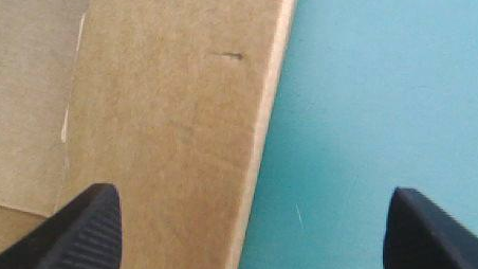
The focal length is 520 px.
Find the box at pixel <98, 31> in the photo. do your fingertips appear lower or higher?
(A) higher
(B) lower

B

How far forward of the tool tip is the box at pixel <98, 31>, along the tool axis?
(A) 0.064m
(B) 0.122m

B

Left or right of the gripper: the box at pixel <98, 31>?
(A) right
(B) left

B

